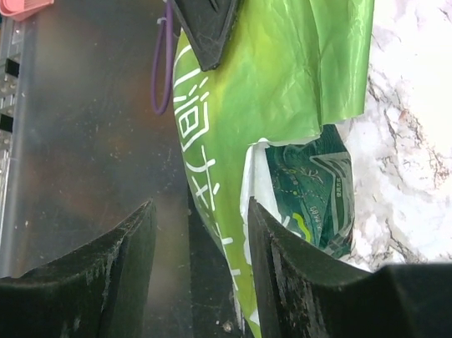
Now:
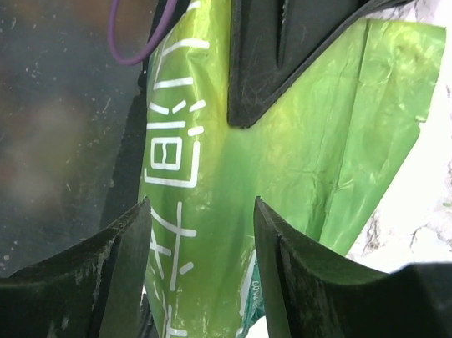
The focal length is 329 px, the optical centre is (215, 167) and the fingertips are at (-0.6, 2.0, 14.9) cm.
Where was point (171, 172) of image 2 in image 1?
[193, 131]
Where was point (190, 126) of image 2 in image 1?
[201, 95]
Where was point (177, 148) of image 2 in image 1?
[195, 113]
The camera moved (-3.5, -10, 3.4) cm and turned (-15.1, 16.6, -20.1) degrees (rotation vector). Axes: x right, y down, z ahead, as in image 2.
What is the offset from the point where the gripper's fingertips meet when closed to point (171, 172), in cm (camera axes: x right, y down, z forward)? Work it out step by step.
Same point in image 1: (193, 131)
Lens distortion: small
Without the rotation = (193, 131) rotated by (15.1, -16.6, 20.1) degrees = (121, 10)
Disparity in y = 10 - 172 = -162 px
Pixels from centre = 10 - 167 = -157 px
Depth = (focal length * move down - pixels from centre * move ahead) / disparity = (329 * (-10) - (-157) * 3.4) / (-162) = (-3290 - (-533.8)) / (-162) = -2756.2 / (-162) = 17.0 cm
Right of the camera = (x - centre x) * depth / focal length = (171 - 215) * 17.0 / 329 = -2.3 cm
Down from the camera = (y - centre y) * depth / focal length = (172 - 167) * 17.0 / 329 = 0.3 cm
Offset = (right, down, depth) - fingertips = (-2.3, 0.3, 17.0) - (-0.6, 2.0, 14.9) = (-1.7, -1.7, 2.1) cm
Between the fingers? no
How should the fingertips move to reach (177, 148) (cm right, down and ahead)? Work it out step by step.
Same point in image 1: (195, 113)
Lens distortion: small
Without the rotation = (195, 113) rotated by (15.1, -16.6, 20.1) degrees = (130, -10)
Disparity in y = -10 - 148 = -158 px
Pixels from centre = -10 - 167 = -177 px
Depth = (focal length * move down - pixels from centre * move ahead) / disparity = (329 * (-10) - (-177) * 3.4) / (-158) = (-3290 - (-601.8)) / (-158) = -2688.2 / (-158) = 17.0 cm
Right of the camera = (x - centre x) * depth / focal length = (177 - 215) * 17.0 / 329 = -2.0 cm
Down from the camera = (y - centre y) * depth / focal length = (148 - 167) * 17.0 / 329 = -1.0 cm
Offset = (right, down, depth) - fingertips = (-2.0, -1.0, 17.0) - (-0.6, 2.0, 14.9) = (-1.4, -3.0, 2.1) cm
Between the fingers? no
